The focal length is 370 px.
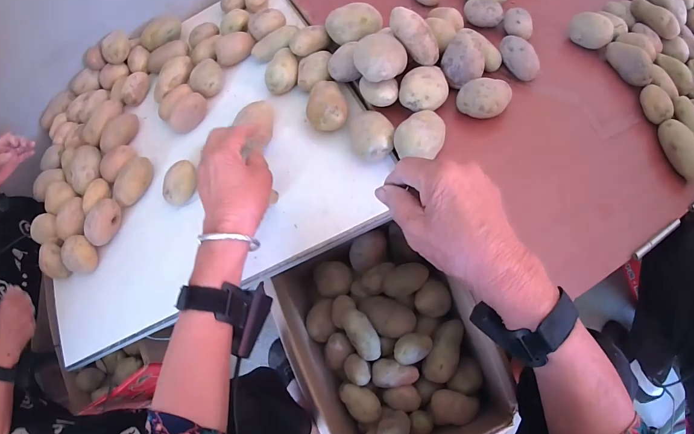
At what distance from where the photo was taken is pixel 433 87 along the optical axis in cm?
40.6

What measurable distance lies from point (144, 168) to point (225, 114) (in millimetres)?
148

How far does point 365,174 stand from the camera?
0.44 meters

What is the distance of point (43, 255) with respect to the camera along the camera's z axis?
44.2 centimetres

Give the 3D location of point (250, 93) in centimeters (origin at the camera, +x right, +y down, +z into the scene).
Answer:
(-14.2, -18.9, 52.7)

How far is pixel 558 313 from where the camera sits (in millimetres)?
219

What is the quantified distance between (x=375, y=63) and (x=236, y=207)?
0.724 feet

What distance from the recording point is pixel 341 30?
1.487 feet

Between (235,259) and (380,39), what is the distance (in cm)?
29.8

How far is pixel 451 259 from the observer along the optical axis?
24.7 cm

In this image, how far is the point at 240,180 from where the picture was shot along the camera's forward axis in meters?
0.33

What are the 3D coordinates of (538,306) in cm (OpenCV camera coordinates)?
(13.0, 5.7, 22.0)

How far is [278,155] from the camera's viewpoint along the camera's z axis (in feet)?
1.60

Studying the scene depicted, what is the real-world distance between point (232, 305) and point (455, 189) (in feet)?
0.68

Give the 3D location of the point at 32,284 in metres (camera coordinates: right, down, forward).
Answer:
(-0.746, 0.141, 0.634)

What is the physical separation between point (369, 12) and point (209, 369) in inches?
18.98

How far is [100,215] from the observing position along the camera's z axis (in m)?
0.45

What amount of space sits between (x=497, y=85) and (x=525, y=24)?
153 mm

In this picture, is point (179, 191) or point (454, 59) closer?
point (454, 59)
